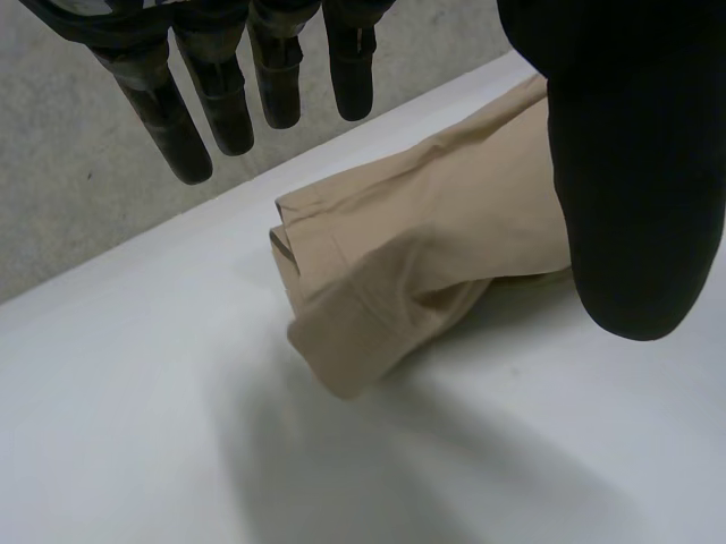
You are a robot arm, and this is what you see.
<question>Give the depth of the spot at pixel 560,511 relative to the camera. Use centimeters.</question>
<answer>Its depth is about 19.1 cm.</answer>
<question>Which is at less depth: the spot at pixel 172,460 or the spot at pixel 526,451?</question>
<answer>It's the spot at pixel 526,451.</answer>
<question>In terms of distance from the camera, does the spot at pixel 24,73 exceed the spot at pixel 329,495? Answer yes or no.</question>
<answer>yes</answer>
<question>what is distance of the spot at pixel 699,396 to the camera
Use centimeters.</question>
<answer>Close to 21.4 cm.</answer>
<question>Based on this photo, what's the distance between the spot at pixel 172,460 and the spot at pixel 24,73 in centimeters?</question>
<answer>It's about 53.5 cm.</answer>
